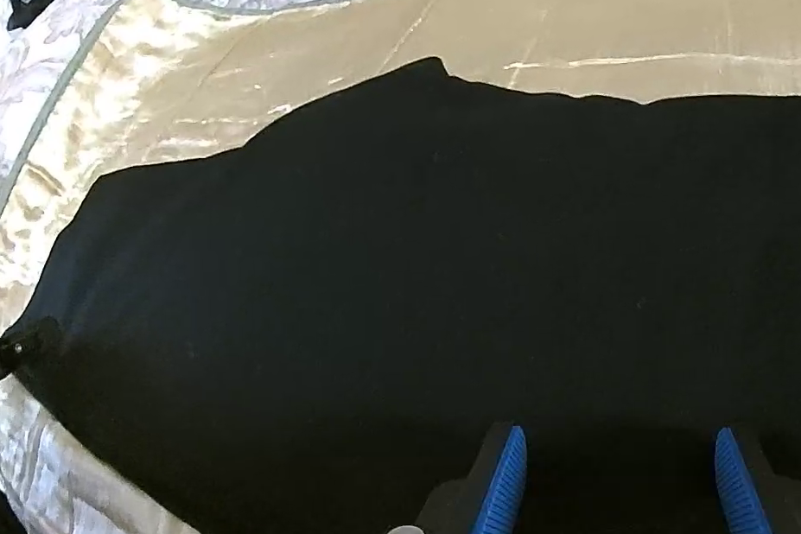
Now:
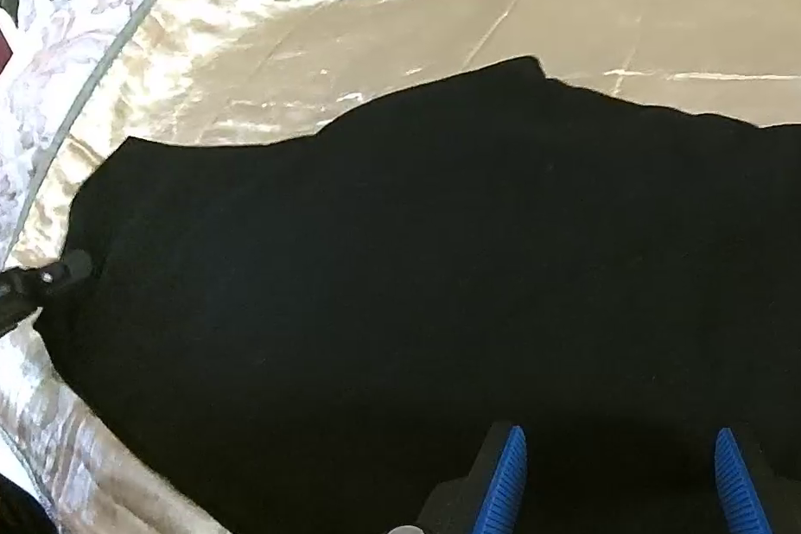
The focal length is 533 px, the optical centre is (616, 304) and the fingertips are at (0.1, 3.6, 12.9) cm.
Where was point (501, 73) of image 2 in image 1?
[407, 75]
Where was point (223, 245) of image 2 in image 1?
[165, 255]
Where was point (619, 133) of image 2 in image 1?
[514, 121]
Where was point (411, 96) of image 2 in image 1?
[329, 102]
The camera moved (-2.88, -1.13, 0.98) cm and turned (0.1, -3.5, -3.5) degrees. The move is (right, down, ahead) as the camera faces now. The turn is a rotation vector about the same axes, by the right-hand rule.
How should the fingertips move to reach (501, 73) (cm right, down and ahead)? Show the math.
Same point in image 1: (407, 75)
Lens distortion: too large to triangulate
Estimated depth ≈ 23.7 cm
Right of the camera ≈ -5.6 cm
Down from the camera ≈ -11.2 cm
Offset = (right, down, depth) - fingertips = (-5.6, -11.2, 23.7) - (0.1, 3.6, 12.9) = (-5.7, -14.8, 10.8) cm
Between the fingers? no
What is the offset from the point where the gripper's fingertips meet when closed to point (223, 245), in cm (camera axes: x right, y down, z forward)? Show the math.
Same point in image 1: (165, 255)
Lens distortion: too large to triangulate
Estimated depth ≈ 21.1 cm
Right of the camera ≈ -19.5 cm
Down from the camera ≈ -2.9 cm
Offset = (right, down, depth) - fingertips = (-19.5, -2.9, 21.1) - (0.1, 3.6, 12.9) = (-19.6, -6.5, 8.2) cm
Between the fingers? no
